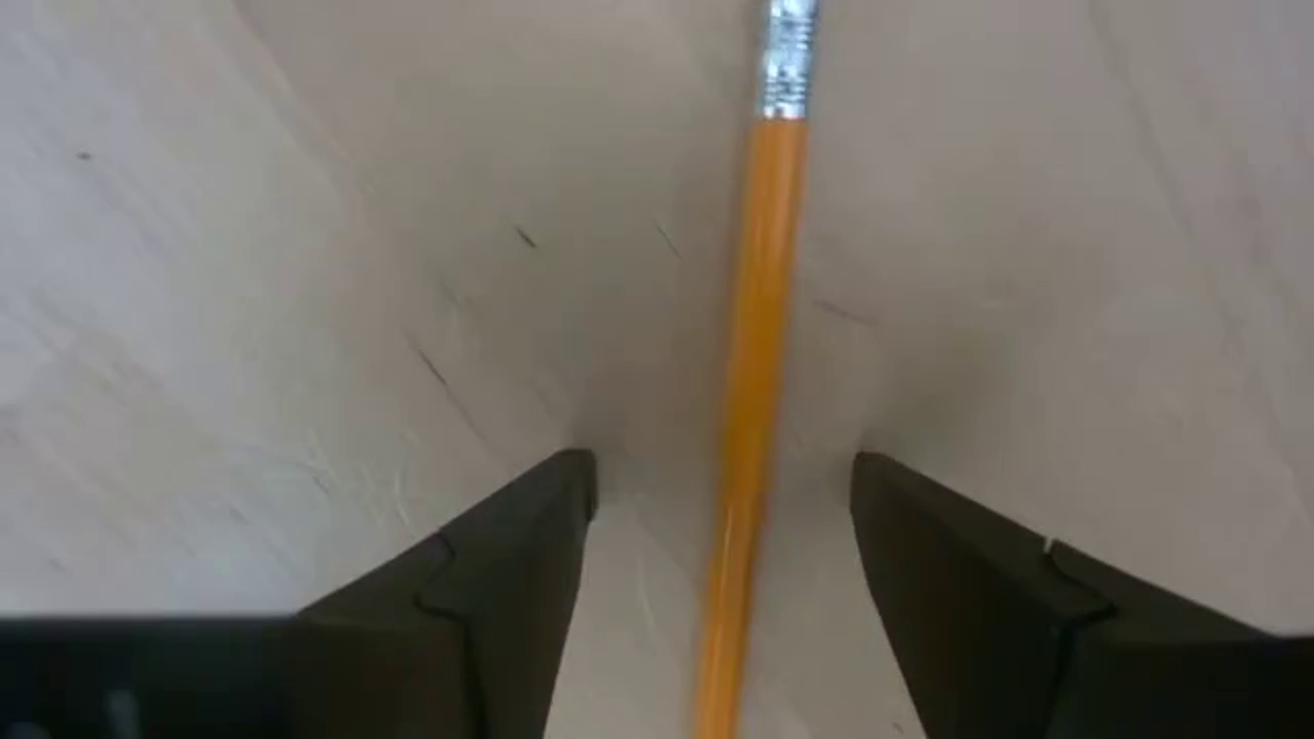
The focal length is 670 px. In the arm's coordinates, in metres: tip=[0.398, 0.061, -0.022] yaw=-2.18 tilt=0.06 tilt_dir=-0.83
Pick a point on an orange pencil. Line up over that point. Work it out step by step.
Orange pencil: at (750, 358)
Where the gripper would land: (719, 478)
Gap right in the image: about 0.003 m
Gap up in the image: about 0.024 m
Image right, in the arm's axes = (cos(yaw), sin(yaw)) = (cos(-2.18), sin(-2.18)) = (-0.572, -0.820)
Image up, in the arm's axes = (-sin(yaw), cos(yaw)) = (0.820, -0.572)
Move = gap right * image right + gap up * image up = 0.003 * (-0.572, -0.820) + 0.024 * (0.820, -0.572) = (0.018, -0.016) m
Target = tip + move = (0.398, 0.061) + (0.018, -0.016) = (0.416, 0.045) m
Distance to move = sqrt(0.018^2 + (-0.016)^2) = 0.024 m
Lined up before the move (within 0.02 m)? 0.024 >= 0.02, so no
